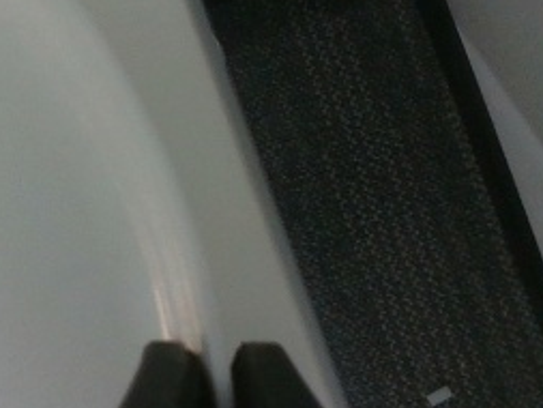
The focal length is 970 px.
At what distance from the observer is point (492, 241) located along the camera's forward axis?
2.973 feet

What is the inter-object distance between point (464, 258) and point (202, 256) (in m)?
0.791

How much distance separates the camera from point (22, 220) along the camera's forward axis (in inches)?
5.58

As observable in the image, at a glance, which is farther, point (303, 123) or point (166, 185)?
point (303, 123)

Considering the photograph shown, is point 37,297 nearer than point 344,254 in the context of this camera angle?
Yes

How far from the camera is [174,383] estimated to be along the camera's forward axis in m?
0.104

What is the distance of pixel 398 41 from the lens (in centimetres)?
90.4

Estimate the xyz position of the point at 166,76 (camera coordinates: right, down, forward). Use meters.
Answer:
(-0.015, -0.018, 0.138)

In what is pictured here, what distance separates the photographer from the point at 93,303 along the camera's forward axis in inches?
5.57

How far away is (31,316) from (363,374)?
803mm

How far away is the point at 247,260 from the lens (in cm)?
14.0

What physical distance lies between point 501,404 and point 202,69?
828mm

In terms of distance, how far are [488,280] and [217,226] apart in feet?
2.611

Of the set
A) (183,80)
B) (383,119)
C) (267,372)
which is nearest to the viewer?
(267,372)

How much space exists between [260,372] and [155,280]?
0.116ft

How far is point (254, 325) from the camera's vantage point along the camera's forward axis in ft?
0.463

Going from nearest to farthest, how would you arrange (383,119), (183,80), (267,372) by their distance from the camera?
(267,372), (183,80), (383,119)

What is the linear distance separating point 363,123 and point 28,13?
2.551 feet

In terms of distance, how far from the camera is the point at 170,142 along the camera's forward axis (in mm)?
140

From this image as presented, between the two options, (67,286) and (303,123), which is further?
(303,123)

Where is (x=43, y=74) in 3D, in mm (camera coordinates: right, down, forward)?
(-34, -19, 141)

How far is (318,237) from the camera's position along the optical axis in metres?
0.918

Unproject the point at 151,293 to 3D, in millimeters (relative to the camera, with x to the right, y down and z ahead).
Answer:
(-17, 13, 139)
